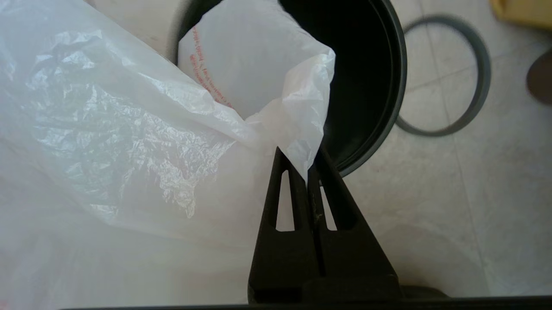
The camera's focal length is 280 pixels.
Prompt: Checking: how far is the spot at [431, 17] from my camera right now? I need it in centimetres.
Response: 60.6 centimetres

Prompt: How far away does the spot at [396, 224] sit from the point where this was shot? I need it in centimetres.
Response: 66.9 centimetres

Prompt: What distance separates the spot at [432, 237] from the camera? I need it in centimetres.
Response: 68.7 centimetres

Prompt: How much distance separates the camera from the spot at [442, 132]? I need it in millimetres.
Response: 652 millimetres

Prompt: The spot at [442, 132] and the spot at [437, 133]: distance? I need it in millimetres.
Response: 13 millimetres

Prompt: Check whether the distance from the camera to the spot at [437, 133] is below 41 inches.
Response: yes

